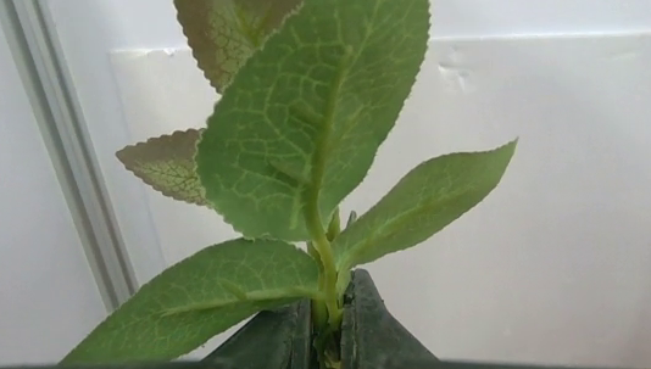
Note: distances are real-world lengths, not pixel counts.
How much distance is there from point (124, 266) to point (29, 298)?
116 mm

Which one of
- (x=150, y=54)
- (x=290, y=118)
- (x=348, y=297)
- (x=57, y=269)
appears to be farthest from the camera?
(x=57, y=269)

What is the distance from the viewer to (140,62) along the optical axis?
479mm

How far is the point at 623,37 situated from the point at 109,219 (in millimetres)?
508

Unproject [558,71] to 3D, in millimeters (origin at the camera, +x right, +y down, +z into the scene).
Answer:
(186, -90, 422)

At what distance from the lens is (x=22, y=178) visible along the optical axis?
0.479m

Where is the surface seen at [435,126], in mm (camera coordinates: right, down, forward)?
(96, -50, 462)

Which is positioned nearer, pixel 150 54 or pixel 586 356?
pixel 150 54

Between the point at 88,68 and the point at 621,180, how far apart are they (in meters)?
0.485

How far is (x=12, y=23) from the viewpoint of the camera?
1.494 feet

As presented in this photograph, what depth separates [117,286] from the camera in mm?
585

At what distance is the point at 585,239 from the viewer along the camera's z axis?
1.552 ft

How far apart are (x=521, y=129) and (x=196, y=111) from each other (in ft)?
0.950

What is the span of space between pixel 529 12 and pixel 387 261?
25.6cm

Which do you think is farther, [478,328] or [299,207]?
[478,328]

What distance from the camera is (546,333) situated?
0.522 meters

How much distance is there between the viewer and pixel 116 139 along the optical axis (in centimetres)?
52.5

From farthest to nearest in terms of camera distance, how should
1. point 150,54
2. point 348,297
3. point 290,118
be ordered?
1. point 150,54
2. point 348,297
3. point 290,118

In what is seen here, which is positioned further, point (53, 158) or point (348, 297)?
point (53, 158)

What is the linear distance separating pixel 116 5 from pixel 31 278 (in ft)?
0.853

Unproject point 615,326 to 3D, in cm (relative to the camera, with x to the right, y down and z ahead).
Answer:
(28.5, 14.1, 50.4)

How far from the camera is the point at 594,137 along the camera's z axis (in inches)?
17.15

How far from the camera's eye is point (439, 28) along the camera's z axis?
429 millimetres
